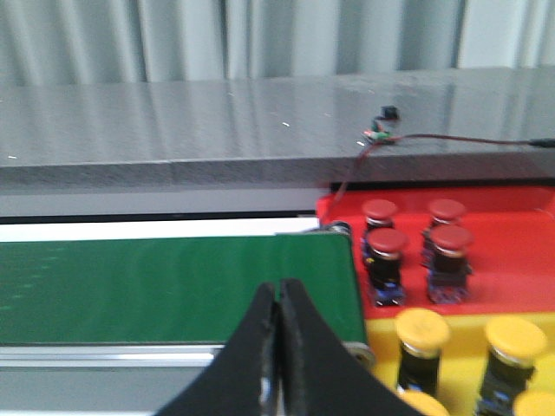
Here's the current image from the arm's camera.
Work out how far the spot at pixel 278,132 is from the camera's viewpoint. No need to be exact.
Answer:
Looks like 0.67 metres.
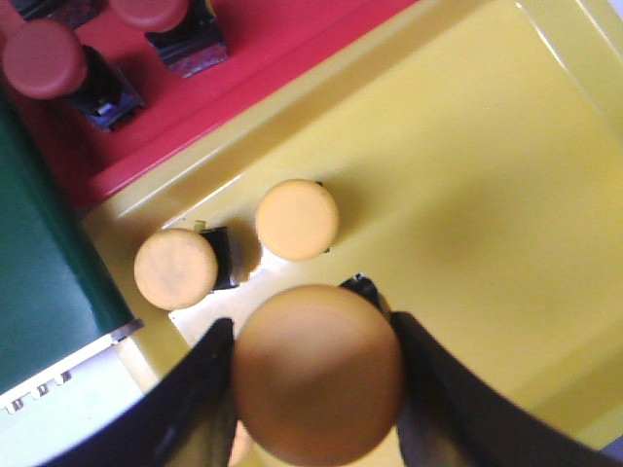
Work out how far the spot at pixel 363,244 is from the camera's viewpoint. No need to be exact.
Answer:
Looks like 0.29 metres.
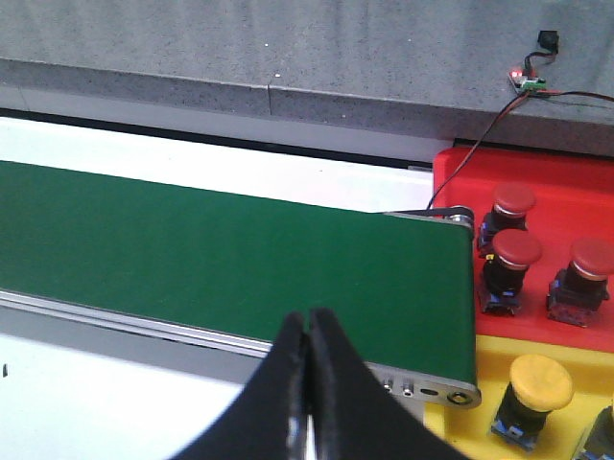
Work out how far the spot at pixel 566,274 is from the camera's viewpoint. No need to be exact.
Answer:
Looks like 0.40 metres.
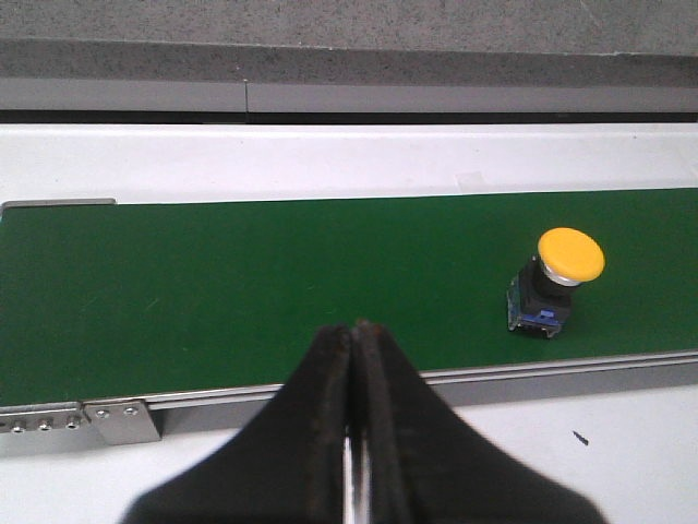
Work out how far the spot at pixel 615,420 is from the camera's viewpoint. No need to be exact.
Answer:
Looks like 0.41 metres.
